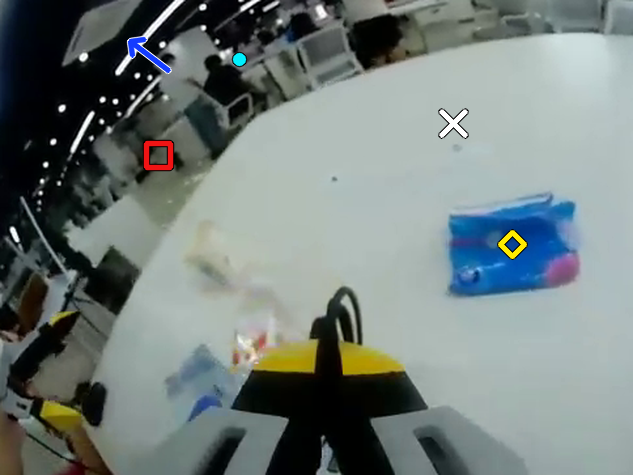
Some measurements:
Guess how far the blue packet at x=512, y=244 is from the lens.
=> 0.21 metres
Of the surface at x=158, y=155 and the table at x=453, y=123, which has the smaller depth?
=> the table at x=453, y=123
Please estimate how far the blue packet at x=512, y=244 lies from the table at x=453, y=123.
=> 0.27 metres
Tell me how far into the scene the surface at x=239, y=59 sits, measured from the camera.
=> 2.78 metres
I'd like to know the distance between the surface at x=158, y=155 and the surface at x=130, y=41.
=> 2.34 metres
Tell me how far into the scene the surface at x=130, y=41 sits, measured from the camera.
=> 2.94 metres
